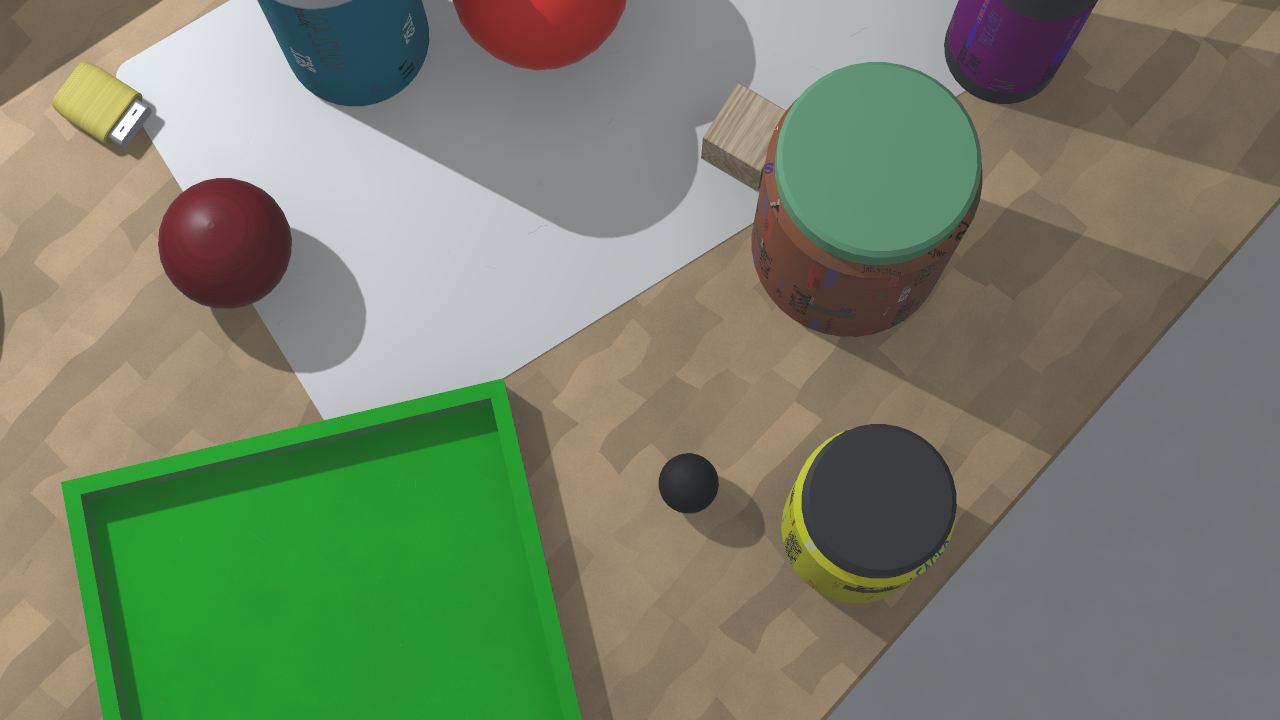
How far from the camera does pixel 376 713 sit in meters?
0.824

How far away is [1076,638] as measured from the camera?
175.3 cm

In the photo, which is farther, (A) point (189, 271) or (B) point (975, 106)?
(B) point (975, 106)

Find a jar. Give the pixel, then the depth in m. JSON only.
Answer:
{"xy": [869, 513], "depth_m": 0.748}

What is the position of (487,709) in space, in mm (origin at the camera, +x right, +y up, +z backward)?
(-65, -148, -824)

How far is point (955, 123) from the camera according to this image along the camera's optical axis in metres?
0.748

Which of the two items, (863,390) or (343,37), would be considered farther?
(863,390)

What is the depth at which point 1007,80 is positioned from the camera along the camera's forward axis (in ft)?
2.804

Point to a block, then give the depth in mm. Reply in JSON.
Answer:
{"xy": [742, 136], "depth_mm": 849}

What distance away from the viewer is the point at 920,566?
2.497 feet

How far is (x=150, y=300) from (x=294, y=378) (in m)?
0.075

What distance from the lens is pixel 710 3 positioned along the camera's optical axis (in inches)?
35.21

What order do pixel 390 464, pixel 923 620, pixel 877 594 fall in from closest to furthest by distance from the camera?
pixel 877 594 < pixel 390 464 < pixel 923 620

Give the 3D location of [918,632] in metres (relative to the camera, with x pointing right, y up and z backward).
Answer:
(0.252, -0.246, -1.754)

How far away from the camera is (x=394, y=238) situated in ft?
2.857

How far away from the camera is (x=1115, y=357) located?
33.81 inches

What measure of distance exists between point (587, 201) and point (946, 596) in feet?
3.213

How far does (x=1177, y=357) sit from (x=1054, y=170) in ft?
3.233

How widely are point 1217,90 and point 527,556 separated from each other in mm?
378
